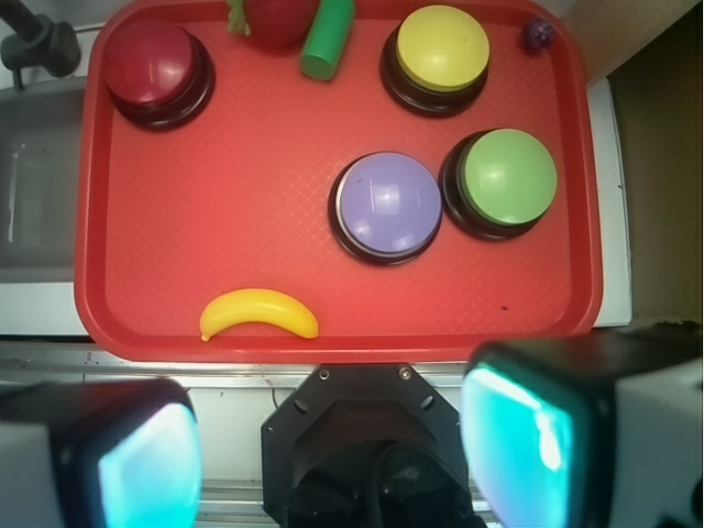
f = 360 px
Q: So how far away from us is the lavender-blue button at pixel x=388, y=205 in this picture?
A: Roughly 250 mm.
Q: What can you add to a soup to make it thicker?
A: A cornstarch slurry
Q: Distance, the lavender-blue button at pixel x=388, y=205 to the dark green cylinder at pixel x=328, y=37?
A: About 136 mm, straight-line.
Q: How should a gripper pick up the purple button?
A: Grip it by the sides of its dark base and avoid pushing down on the domed top.
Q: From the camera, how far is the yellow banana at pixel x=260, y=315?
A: It's 258 mm away.
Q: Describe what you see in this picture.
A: A red tray beside a sink holds several colorful dome-shaped buttons, a toy banana, a green cylinder and a few other small items, with parts of a gripper in view at the bottom.
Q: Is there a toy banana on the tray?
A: Yes, a yellow toy banana is lying on the tray.
